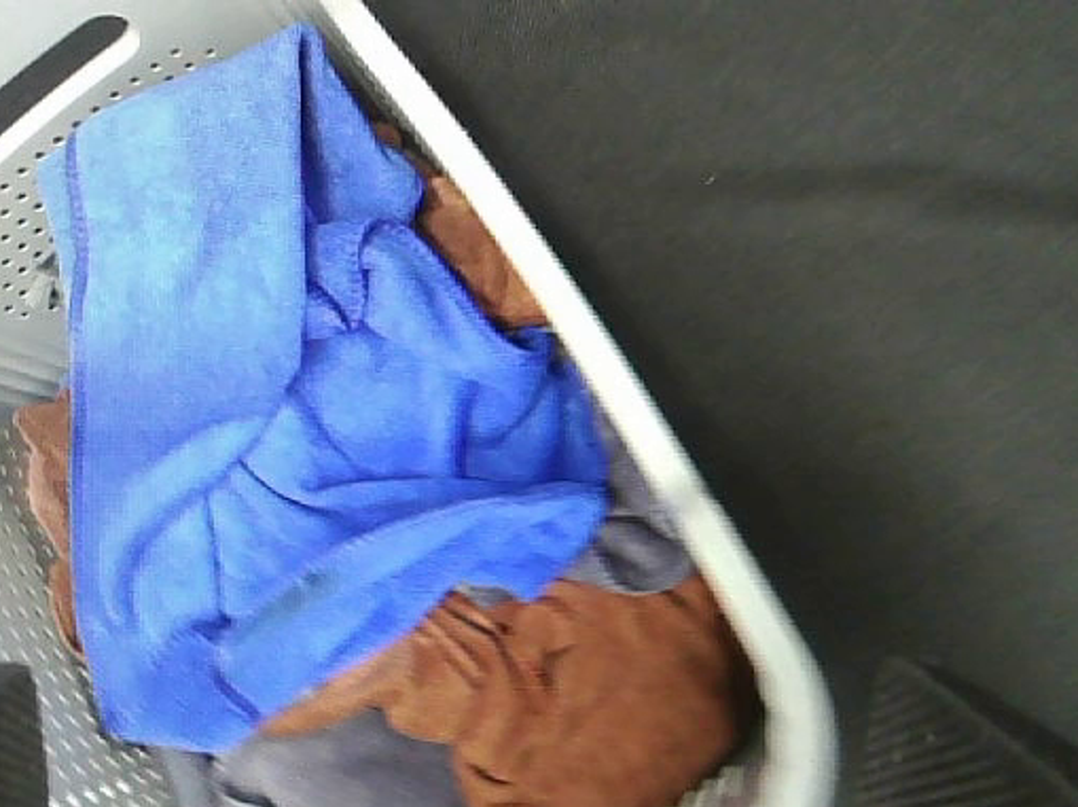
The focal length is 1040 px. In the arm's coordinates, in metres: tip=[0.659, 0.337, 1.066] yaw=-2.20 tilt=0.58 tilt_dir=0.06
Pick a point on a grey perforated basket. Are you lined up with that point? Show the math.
Grey perforated basket: at (716, 564)
Where the gripper would land: (751, 598)
Offset right in the picture: about 0.008 m, ignoring height (the point only appears left of the landing spot because of the viewpoint)
Offset up in the picture: about 0.017 m
Picture right, in the arm's axes = (cos(yaw), sin(yaw)) = (cos(-2.20), sin(-2.20)) = (-0.589, -0.808)
Picture up, in the arm's axes = (-sin(yaw), cos(yaw)) = (0.808, -0.589)
Move = offset right * picture right + offset up * picture up = 0.008 * (-0.589, -0.808) + 0.017 * (0.808, -0.589) = (0.009, -0.016) m
Target = tip + move = (0.659, 0.337) + (0.009, -0.016) = (0.668, 0.321) m
Length of the move = sqrt(0.009^2 + (-0.016)^2) = 0.018 m
Lined up (within 0.02 m)? 0.018 < 0.02, so yes
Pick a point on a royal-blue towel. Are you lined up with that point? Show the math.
Royal-blue towel: at (280, 403)
Where the gripper would land: (751, 598)
Offset right in the picture: about -0.174 m
Offset up in the picture: about 0.075 m
Picture right, in the arm's axes = (cos(yaw), sin(yaw)) = (cos(-2.20), sin(-2.20)) = (-0.589, -0.808)
Picture up, in the arm's axes = (-sin(yaw), cos(yaw)) = (0.808, -0.589)
Move = offset right * picture right + offset up * picture up = -0.174 * (-0.589, -0.808) + 0.075 * (0.808, -0.589) = (0.163, 0.096) m
Target = tip + move = (0.659, 0.337) + (0.163, 0.096) = (0.822, 0.433) m
Length of the move = sqrt(0.163^2 + 0.096^2) = 0.189 m
Lined up (within 0.02 m)? 0.189 >= 0.02, so no
